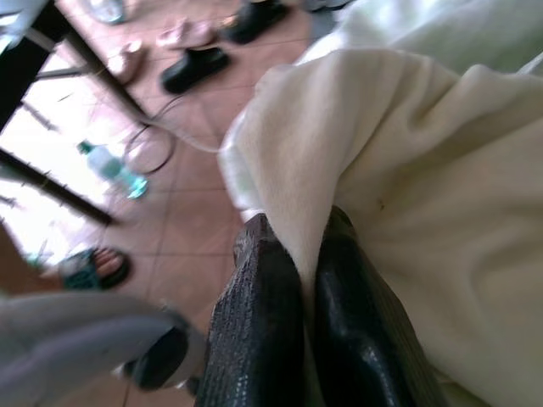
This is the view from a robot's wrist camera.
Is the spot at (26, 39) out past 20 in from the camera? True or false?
True

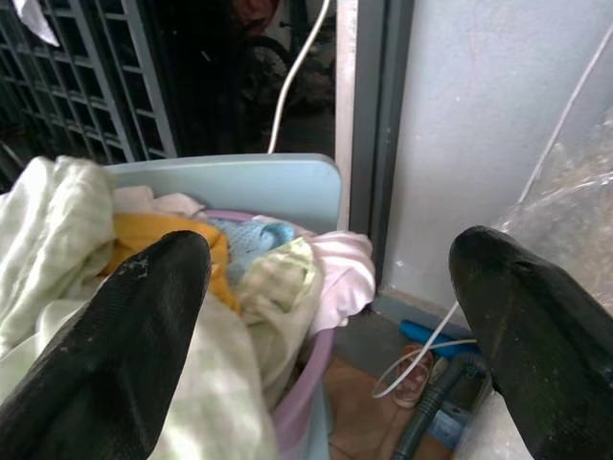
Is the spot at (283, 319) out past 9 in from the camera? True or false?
True

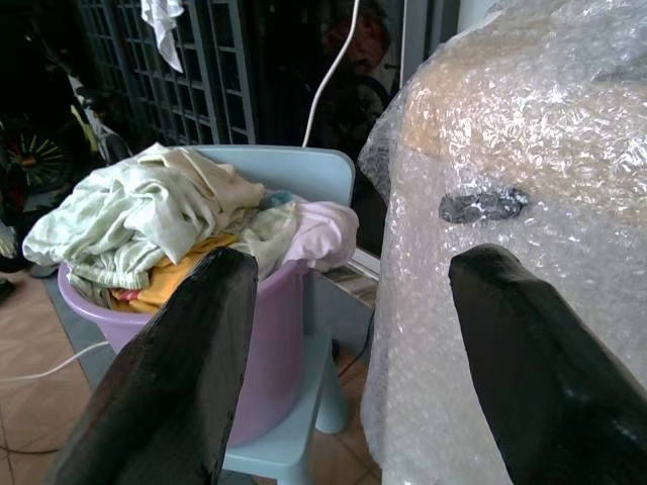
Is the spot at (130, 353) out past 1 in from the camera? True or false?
True

